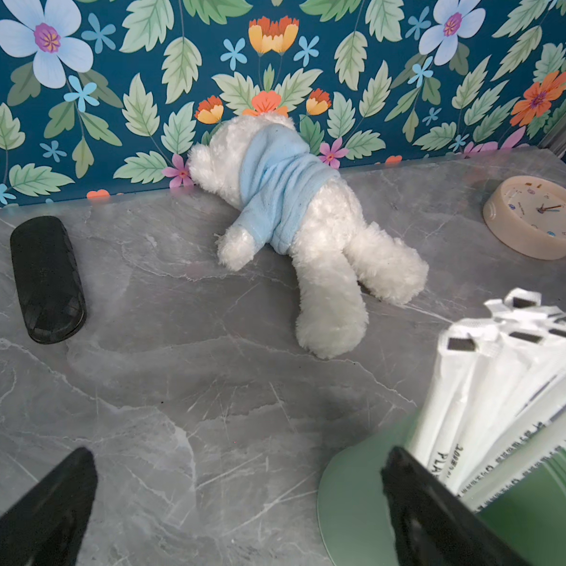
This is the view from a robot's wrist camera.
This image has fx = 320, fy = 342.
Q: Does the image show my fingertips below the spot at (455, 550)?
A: No.
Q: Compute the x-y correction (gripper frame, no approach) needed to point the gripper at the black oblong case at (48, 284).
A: 8.2in to the left, then 2.7in down.
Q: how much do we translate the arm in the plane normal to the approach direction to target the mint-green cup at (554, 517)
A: 6.1in to the right, then 3.2in down.
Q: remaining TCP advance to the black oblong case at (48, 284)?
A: Roughly 9.5in.
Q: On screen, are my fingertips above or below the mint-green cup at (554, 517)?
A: Above.
